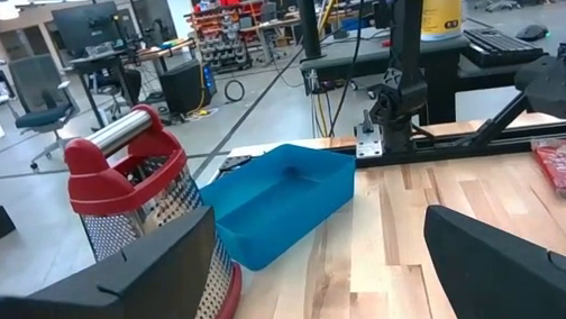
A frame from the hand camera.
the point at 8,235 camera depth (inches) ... 112.4
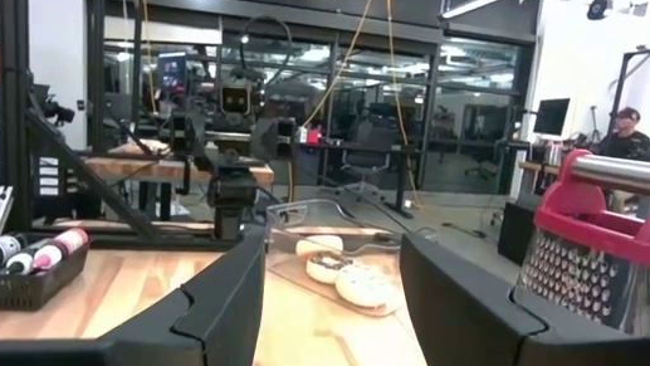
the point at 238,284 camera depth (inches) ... 3.0
